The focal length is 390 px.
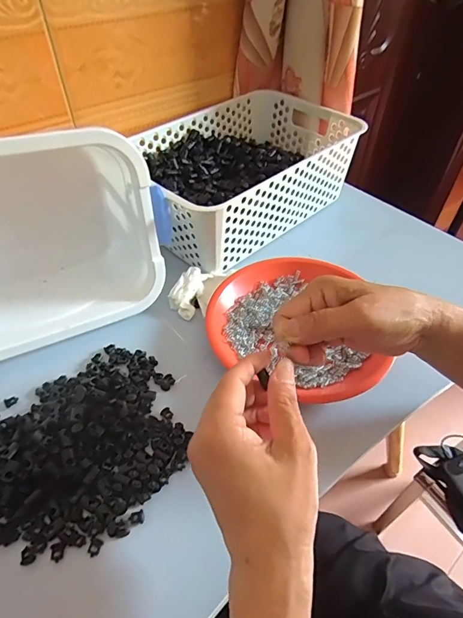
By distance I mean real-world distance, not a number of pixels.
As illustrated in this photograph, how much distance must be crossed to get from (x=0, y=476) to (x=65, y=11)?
45.1cm

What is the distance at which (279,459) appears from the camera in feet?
0.752

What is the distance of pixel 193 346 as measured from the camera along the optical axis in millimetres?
421

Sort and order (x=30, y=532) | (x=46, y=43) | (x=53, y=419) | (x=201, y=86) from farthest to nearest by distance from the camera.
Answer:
(x=201, y=86) > (x=46, y=43) > (x=53, y=419) > (x=30, y=532)

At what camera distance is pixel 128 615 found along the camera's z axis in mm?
258

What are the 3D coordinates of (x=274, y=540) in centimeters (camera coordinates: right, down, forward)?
(2.3, 12.4, 20.8)

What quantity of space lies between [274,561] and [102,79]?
1.703ft

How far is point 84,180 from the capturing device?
1.514 feet

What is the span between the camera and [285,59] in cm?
58.2

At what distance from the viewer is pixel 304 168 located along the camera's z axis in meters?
0.476

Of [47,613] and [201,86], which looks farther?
[201,86]

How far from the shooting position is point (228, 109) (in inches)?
23.09

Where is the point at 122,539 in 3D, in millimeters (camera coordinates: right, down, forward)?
(-80, 170, 288)

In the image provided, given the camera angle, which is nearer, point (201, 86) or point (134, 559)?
point (134, 559)

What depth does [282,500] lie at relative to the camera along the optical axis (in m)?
0.215

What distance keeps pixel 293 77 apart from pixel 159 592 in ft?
2.128

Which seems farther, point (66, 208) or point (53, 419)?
point (66, 208)

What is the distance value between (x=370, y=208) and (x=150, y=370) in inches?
16.37

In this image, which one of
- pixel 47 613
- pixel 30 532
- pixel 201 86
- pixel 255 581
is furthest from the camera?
pixel 201 86

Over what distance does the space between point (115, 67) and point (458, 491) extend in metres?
0.806

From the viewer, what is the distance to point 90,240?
0.493 meters

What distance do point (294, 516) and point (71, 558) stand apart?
175 millimetres

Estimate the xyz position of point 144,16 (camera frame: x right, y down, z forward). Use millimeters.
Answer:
(-102, -345, 460)
